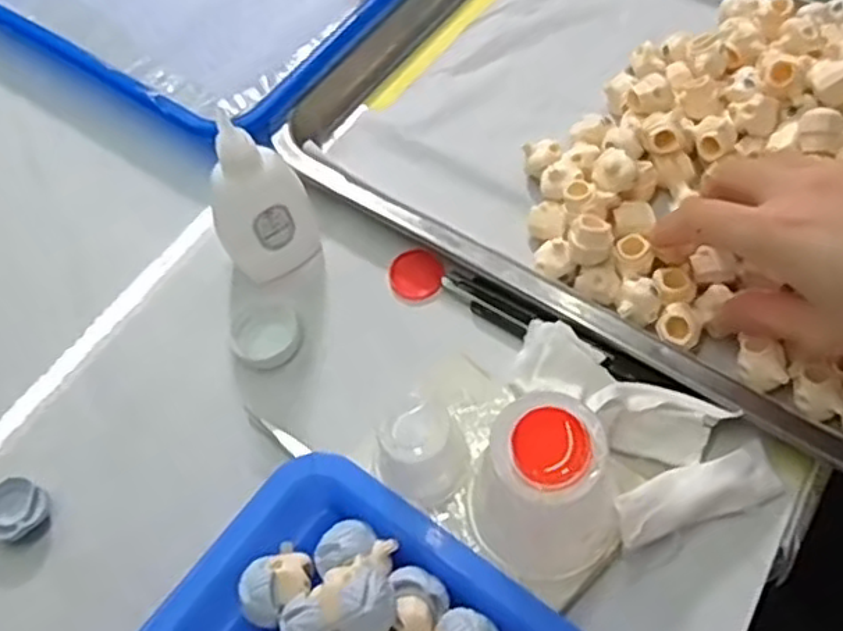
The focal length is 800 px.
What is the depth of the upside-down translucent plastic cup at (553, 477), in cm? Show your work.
Edges: (543, 393), (543, 583)
Physical span ≈ 6.8 cm
Span in the image = 583 - 393 = 190 px
Depth = focal length × physical span / span in the image = 800 × 6.8 / 190 = 28.6 cm
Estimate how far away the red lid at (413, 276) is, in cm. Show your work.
Edges: (388, 276), (444, 276)
Physical span ≈ 2.7 cm
Span in the image = 444 - 388 = 56 px
Depth = focal length × physical span / span in the image = 800 × 2.7 / 56 = 38.6 cm
